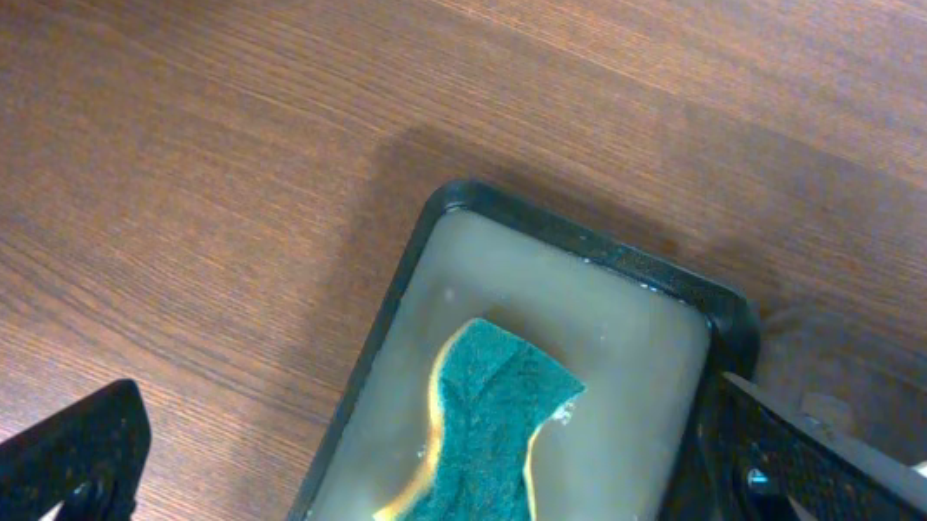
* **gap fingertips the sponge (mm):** 200
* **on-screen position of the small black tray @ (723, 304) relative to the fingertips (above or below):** above
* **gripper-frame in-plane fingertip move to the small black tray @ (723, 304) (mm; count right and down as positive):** [163, 111]
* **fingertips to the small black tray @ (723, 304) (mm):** 269
